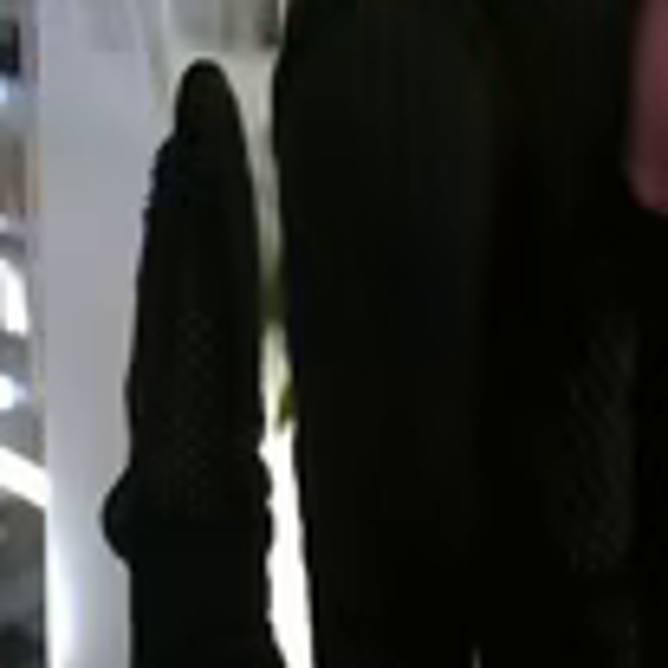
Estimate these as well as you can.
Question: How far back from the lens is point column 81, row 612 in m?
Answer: Approx. 3.45 metres.

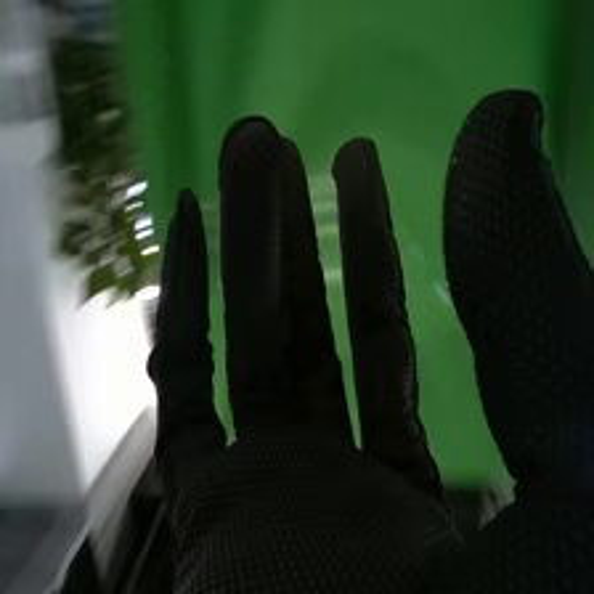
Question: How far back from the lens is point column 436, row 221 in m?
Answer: Approx. 1.10 metres.

